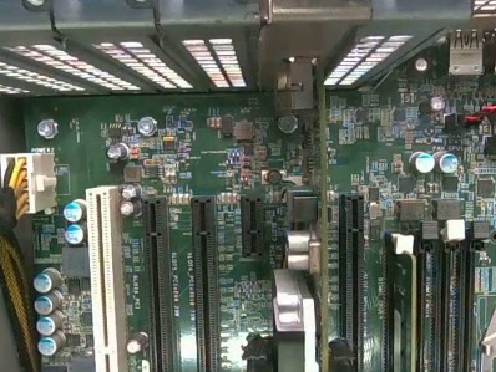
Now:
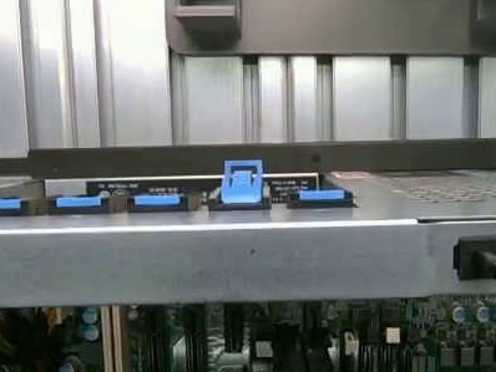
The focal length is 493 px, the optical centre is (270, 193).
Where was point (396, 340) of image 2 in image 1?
[460, 235]
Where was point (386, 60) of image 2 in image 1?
out of view
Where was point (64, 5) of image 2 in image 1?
out of view
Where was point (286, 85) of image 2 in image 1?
out of view
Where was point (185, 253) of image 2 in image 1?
out of view
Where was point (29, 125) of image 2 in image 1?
out of view
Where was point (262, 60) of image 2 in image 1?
out of view
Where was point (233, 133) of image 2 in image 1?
out of view
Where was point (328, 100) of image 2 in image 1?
out of view
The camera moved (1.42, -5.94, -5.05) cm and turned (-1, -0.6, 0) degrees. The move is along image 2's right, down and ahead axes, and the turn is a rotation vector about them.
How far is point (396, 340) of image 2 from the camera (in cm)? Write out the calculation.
Same point in image 1: (460, 235)
Lens distortion: small
Without the rotation = (460, 235) rotated by (1, 0.6, 0) degrees = (466, 226)
Disparity in y = 226 - 340 = -114 px
Pixels from centre = 226 - 193 = 33 px
Depth = (focal length * move down - pixels from centre * move ahead) / disparity = (493 * (-5.94) - 33 * (-5.05)) / (-114) = (-2928.42 - (-166.65)) / (-114) = -2761.77 / (-114) = 24.2 cm
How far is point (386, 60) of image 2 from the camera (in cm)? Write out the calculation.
Same point in image 1: out of view, so can't triangulate
Depth ≈ 26.5 cm
